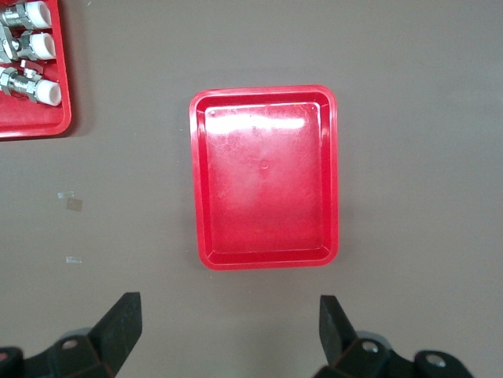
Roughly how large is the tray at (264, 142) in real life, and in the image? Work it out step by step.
Physical size ≈ 32.8 cm
Opposite edges: (262, 87), (269, 267)
Size in pixels = √((269 - 262)² + (267 - 87)²) = 180 px
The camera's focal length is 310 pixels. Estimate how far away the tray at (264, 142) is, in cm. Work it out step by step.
Distance = focal length · physical size / size in pixels = 310 · 32.8 / 180 = 56.5 cm
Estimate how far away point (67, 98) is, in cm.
53.7
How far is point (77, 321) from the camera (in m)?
0.618
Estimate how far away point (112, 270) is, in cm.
60.5
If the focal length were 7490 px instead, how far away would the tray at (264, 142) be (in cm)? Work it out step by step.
Distance = focal length · physical size / size in pixels = 7490 · 32.8 / 180 = 1364.8 cm
